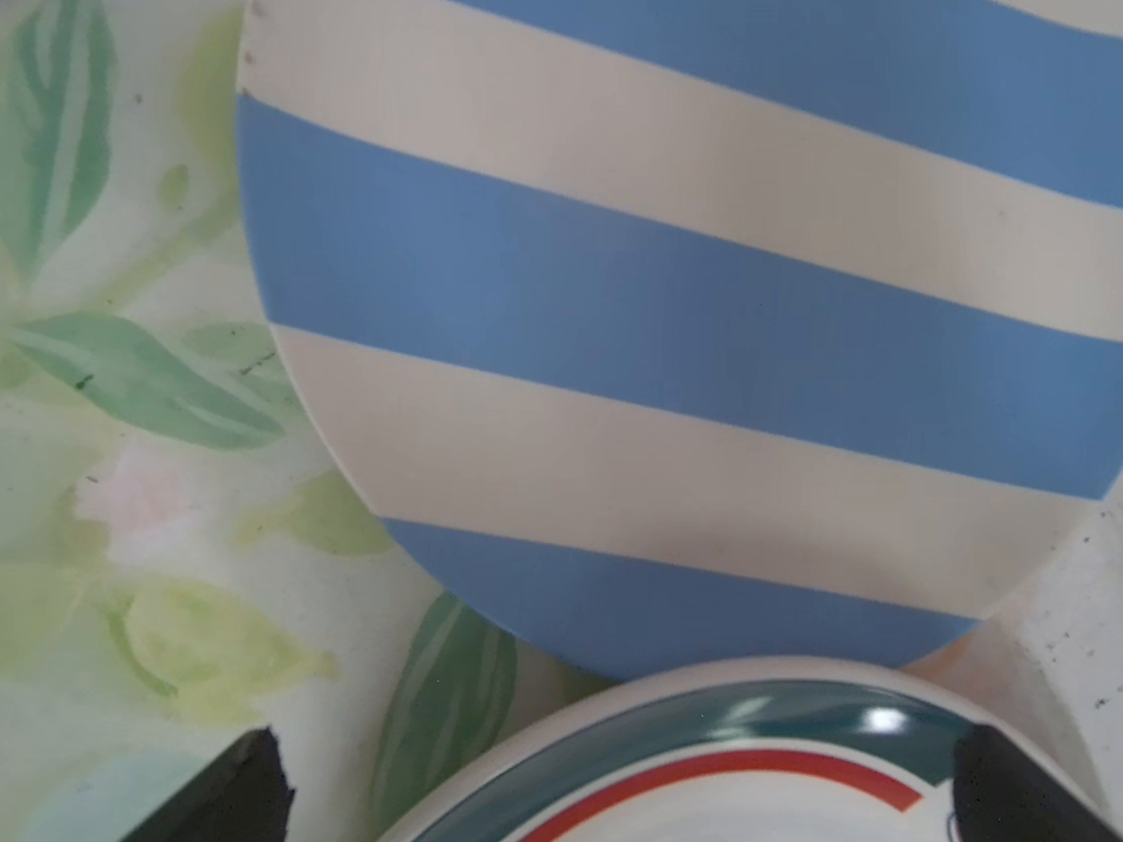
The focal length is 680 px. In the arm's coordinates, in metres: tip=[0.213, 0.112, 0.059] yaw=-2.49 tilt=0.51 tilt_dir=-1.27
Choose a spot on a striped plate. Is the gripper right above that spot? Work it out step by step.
Striped plate: at (706, 220)
Spot straight below the gripper: (583, 672)
Offset right in the image ≈ 0.027 m
Offset up in the image ≈ 0.084 m
Image right, in the arm's axes = (cos(yaw), sin(yaw)) = (cos(-2.49), sin(-2.49)) = (-0.795, -0.606)
Image up, in the arm's axes = (-sin(yaw), cos(yaw)) = (0.606, -0.795)
Move = offset right * image right + offset up * image up = 0.027 * (-0.795, -0.606) + 0.084 * (0.606, -0.795) = (0.029, -0.083) m
New position = tip + move = (0.213, 0.112) + (0.029, -0.083) = (0.242, 0.029) m
Length of the move = sqrt(0.029^2 + (-0.083)^2) = 0.088 m
Lined up (within 0.02 m)? 0.088 >= 0.02, so no
